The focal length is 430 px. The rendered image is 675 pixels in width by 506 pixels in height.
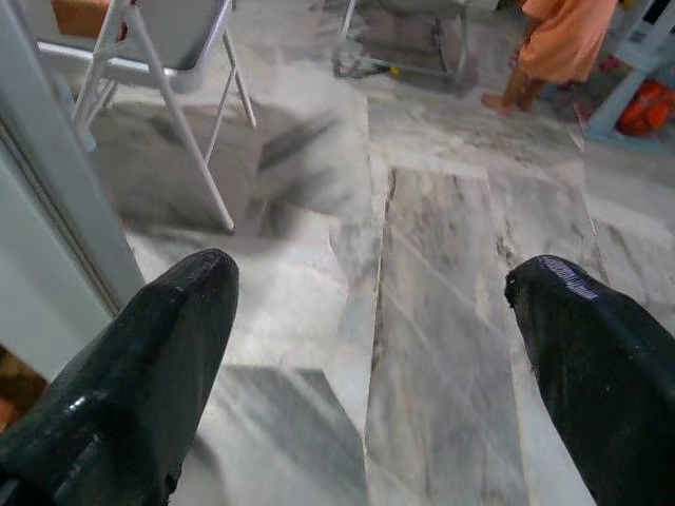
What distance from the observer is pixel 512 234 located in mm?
1216

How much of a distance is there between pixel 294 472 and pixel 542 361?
798 millimetres

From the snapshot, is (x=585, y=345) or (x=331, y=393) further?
(x=331, y=393)

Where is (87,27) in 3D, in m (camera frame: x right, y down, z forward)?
(-0.435, -0.388, 0.735)

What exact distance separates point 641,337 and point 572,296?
14 mm

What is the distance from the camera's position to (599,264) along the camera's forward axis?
3.955 feet

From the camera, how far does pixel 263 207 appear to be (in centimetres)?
112.6

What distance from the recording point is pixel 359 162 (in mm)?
1293

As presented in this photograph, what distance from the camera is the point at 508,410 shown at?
90.9 centimetres

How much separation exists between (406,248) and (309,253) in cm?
25.9

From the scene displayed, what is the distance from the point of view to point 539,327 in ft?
0.29

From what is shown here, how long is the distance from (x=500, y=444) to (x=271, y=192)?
80.9 centimetres

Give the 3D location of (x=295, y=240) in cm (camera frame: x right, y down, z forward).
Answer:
(-10.6, -2.5, 107.7)

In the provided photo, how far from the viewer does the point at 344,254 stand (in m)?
1.07

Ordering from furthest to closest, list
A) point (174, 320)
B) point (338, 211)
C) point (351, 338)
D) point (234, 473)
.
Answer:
point (338, 211) → point (351, 338) → point (234, 473) → point (174, 320)

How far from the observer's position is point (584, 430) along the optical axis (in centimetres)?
7.3

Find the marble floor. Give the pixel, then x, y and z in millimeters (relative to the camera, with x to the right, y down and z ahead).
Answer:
(444, 347), at (242, 219, 970)
